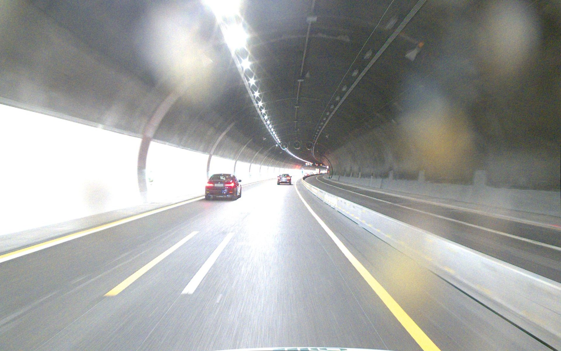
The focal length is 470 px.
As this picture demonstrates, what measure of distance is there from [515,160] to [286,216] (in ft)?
34.1

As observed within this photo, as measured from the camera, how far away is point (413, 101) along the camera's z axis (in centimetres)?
2850

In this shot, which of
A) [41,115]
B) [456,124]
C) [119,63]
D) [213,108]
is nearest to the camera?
[41,115]

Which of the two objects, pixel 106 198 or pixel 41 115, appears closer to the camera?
pixel 41 115

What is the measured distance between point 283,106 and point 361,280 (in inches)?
1681

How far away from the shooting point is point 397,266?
7.90m

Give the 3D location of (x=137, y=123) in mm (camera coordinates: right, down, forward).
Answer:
(-6564, -2096, 21008)

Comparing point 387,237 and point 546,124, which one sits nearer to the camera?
point 387,237

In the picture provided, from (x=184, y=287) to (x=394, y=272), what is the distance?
3214 mm

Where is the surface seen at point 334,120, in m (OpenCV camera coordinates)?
(5.68, -5.67, 54.38)

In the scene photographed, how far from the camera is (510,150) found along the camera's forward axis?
802 inches

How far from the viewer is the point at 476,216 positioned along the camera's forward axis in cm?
1732

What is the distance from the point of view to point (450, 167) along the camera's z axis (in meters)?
27.9

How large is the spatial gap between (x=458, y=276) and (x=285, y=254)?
348 cm

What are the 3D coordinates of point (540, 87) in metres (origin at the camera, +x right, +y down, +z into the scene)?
(8.99, -2.85, 16.61)

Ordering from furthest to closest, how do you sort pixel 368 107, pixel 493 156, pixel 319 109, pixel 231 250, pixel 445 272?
1. pixel 319 109
2. pixel 368 107
3. pixel 493 156
4. pixel 231 250
5. pixel 445 272

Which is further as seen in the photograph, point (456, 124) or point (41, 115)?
point (456, 124)

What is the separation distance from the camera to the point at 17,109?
38.6 ft

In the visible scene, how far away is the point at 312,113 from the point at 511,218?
3841 cm

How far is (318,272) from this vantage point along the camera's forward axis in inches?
292

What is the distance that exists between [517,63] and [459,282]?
12.9m

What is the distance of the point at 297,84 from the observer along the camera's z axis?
1446 inches

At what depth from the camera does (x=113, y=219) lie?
15.5m
